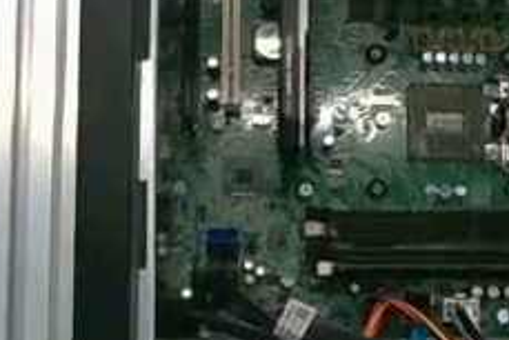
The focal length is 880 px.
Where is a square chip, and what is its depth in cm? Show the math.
Pixel: (447, 112)
Endpoints: (410, 121), (487, 121)
Apparent size = 487 − 410 = 77 px
Physical size ≈ 4.3 cm
Distance from the camera = focal length × physical size / apparent size = 880 × 4.3 / 77 = 49.1 cm
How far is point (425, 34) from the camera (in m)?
0.485
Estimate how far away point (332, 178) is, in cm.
47.6
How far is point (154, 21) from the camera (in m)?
0.324
